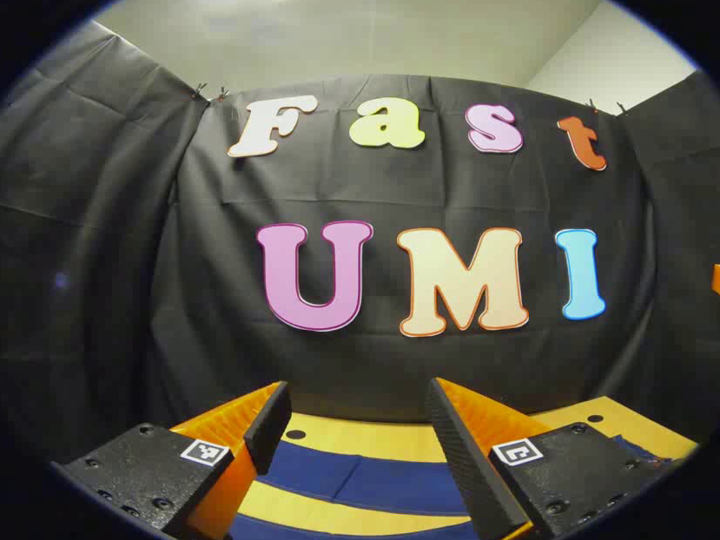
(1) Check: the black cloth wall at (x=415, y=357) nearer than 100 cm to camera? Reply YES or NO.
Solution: YES
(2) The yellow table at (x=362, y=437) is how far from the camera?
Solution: ~56.7 cm
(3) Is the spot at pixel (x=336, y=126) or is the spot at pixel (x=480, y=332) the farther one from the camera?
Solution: The spot at pixel (x=336, y=126)
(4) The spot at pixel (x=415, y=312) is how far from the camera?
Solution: ~67.4 cm
